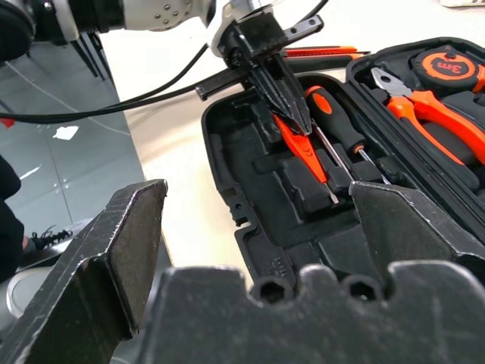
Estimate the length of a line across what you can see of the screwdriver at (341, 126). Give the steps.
Real size ≈ 2.0 cm
Edge pixels: (332, 136), (349, 120)
Apparent size = sqrt((349 - 332)^2 + (136 - 120)^2) = 23 px
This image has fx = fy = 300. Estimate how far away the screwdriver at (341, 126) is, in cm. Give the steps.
Depth = focal length * real size / apparent size = 300 * 2.0 / 23 = 26.1 cm
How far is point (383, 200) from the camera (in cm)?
8.3
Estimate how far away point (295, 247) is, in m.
0.202
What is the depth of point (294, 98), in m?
0.249
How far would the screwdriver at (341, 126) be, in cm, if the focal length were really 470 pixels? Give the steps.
Depth = focal length * real size / apparent size = 470 * 2.0 / 23 = 40.9 cm
